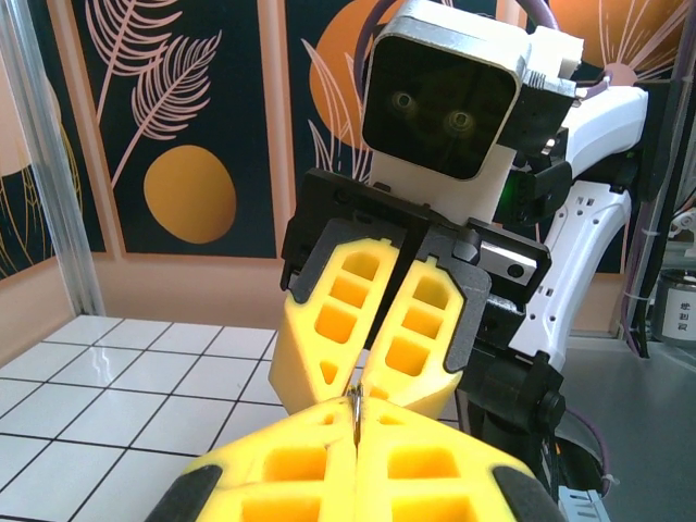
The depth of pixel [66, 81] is 73.1 cm.
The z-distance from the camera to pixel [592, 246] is 43.2 cm.
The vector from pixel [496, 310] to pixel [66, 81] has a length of 84.6 cm.
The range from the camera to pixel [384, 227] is 15.5 cm.
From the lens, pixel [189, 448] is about 51.4 cm away.
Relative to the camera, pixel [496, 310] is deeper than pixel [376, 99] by 3.3 cm.
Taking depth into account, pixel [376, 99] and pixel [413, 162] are 2.7 cm apart.
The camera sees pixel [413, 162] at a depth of 15.3 cm.
